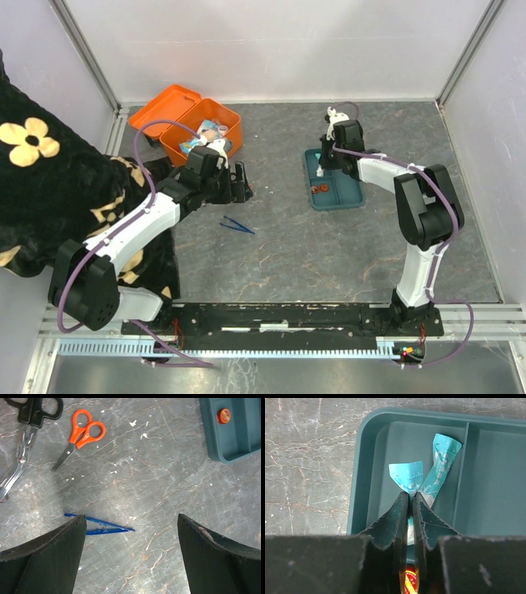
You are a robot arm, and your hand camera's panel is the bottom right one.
Operator: Side of the teal sachets near (442,464) with respect to the end effector: left or right?
Robot: right
Operator: Robot self-check: advance 1 cm in gripper direction; still short of the teal sachets near (442,464)?
Robot: yes
Operator: Please report the left/right offset of the teal tray near (525,429) from the gripper. Give it in centimetres. A rough figure will do.
Robot: right: 8
Operator: Report the distance the teal tray near (525,429) lies ahead of the fingertips along the gripper's heading. Give it in centimetres. A rough figure will do.
Robot: 3
